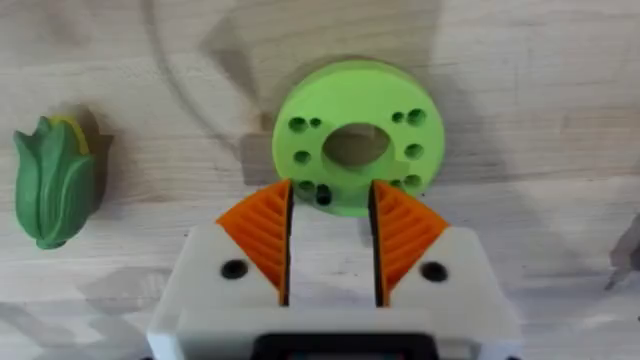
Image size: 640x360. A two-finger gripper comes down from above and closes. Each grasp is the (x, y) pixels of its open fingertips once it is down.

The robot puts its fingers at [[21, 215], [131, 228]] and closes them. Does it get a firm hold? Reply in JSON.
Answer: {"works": true}

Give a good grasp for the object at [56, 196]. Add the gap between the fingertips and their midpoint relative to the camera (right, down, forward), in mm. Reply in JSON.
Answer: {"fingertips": [[17, 159], [120, 193]], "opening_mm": 57, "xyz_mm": [-150, 2, 215]}

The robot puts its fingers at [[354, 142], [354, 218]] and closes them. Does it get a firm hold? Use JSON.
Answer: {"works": true}

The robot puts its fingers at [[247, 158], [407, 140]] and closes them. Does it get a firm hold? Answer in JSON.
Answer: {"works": false, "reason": "finger_hits_object"}

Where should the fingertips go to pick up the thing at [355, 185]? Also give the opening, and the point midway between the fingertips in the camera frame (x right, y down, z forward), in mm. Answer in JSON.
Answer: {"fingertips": [[284, 72], [383, 189]], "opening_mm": 90, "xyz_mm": [8, -21, 200]}

